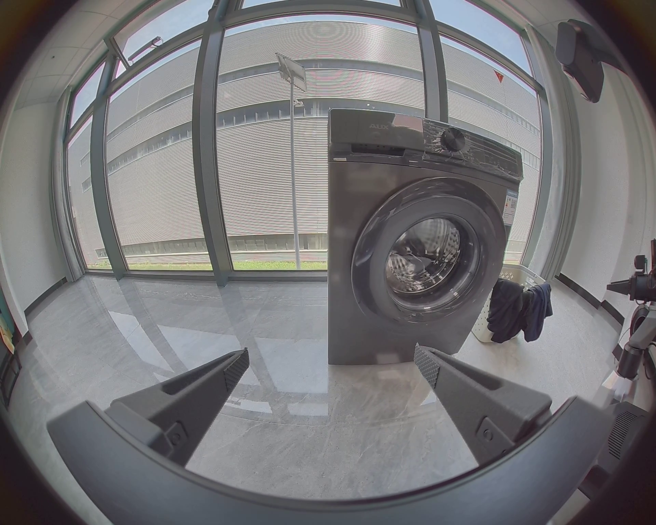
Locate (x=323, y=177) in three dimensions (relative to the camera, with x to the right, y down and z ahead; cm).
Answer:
(-2.5, -53.5, 107.0)

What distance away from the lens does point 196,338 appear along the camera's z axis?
75.8cm

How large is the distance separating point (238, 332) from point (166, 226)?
1176 millimetres

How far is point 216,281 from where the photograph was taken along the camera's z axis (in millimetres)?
1208

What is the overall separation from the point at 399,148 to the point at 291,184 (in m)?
0.89

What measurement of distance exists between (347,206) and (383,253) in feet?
0.47

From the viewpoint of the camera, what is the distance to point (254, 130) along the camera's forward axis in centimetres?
93.3

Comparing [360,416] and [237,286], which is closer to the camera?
[360,416]

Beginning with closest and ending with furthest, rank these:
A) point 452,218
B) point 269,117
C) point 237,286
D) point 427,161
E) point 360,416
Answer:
point 427,161 < point 452,218 < point 360,416 < point 269,117 < point 237,286

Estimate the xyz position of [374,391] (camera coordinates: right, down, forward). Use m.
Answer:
(0.178, 0.482, 0.560)

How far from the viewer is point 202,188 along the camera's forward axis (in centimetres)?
93.5

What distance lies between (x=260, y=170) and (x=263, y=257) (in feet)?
2.06

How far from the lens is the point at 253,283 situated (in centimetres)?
127.8

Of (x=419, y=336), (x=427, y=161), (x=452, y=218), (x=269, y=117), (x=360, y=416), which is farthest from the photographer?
(x=269, y=117)

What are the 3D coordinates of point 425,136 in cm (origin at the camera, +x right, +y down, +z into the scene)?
(22.6, -28.5, 32.0)

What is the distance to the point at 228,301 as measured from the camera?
106.2cm

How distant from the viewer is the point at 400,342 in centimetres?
59.0

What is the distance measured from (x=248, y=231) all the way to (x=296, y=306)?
65.5 centimetres

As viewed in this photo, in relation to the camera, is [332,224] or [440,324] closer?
[332,224]

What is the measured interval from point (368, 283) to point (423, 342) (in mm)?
391

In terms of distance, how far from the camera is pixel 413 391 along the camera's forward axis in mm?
540

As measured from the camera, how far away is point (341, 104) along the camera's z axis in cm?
86.1

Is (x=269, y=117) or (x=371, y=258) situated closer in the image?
(x=371, y=258)
